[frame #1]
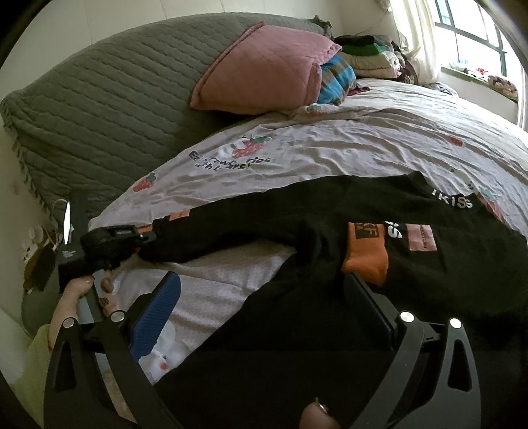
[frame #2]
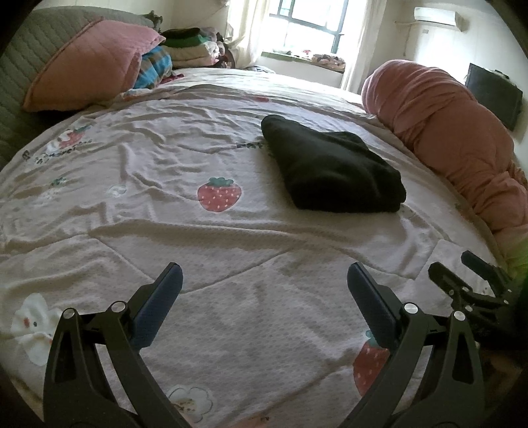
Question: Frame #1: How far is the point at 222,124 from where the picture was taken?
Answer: 71.9 cm.

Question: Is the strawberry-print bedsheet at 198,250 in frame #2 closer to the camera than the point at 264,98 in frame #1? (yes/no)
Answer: Yes.

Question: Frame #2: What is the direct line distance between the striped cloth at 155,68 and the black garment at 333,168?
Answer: 82.0 cm.

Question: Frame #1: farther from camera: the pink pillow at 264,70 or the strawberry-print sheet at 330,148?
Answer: The pink pillow.

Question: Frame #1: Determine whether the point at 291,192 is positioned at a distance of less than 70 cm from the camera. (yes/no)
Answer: Yes.

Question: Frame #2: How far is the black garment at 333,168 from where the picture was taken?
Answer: 23.9 cm.

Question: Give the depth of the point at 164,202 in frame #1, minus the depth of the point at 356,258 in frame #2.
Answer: 20.4 cm.

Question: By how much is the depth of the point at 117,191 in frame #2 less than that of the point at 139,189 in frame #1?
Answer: 24.8 cm.

